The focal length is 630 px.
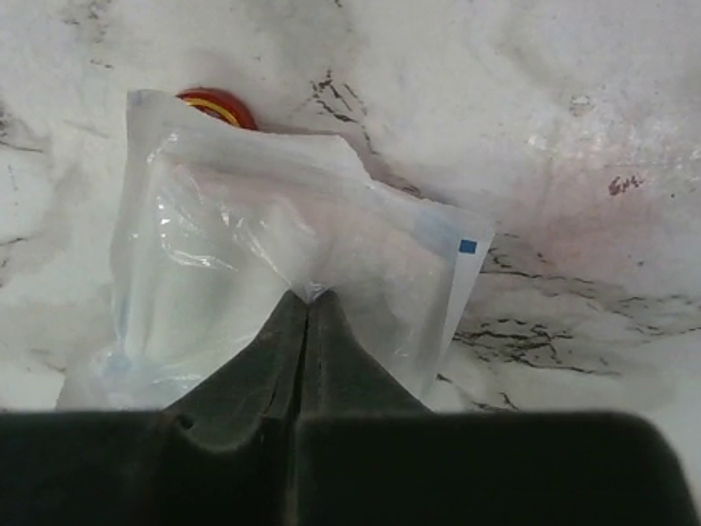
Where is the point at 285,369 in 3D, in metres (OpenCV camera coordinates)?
(-0.010, 0.016, 0.097)

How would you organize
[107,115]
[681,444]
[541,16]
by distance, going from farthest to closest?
[681,444] → [107,115] → [541,16]

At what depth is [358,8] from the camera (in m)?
0.134

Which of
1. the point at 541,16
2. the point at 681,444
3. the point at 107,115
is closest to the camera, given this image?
the point at 541,16

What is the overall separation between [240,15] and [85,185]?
0.203 feet

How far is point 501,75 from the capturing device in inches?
5.37

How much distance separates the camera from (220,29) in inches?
5.47

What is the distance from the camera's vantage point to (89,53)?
145 millimetres

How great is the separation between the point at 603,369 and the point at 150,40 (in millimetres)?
141

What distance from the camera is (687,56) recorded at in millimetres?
130

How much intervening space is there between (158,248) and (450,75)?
8.2 centimetres

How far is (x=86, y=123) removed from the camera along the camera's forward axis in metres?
0.153

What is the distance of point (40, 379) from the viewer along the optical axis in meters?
0.192

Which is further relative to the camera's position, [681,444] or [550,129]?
[681,444]

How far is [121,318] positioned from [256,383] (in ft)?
0.296

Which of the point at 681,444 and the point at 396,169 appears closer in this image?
the point at 396,169

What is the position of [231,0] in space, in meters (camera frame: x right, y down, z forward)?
(-0.027, -0.059, 0.136)

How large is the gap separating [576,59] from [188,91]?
0.088 m

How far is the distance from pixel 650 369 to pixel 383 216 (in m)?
0.082

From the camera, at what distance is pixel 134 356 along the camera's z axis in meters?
0.169

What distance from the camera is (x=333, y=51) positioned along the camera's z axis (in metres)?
0.138

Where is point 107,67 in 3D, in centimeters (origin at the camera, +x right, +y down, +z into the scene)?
(-5.9, -4.7, 14.6)

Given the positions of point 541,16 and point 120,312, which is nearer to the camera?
point 541,16
